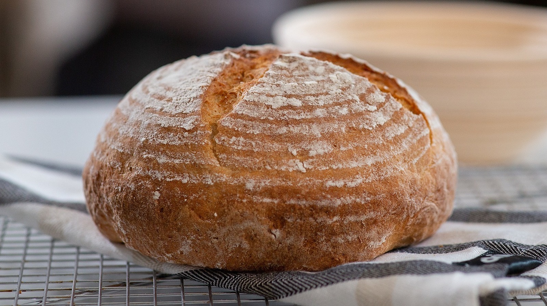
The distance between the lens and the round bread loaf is fifty centimetres.
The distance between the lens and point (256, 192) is fifty centimetres.
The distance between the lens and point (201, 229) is fifty centimetres.
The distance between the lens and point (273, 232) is fifty centimetres.
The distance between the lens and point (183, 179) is fifty centimetres.
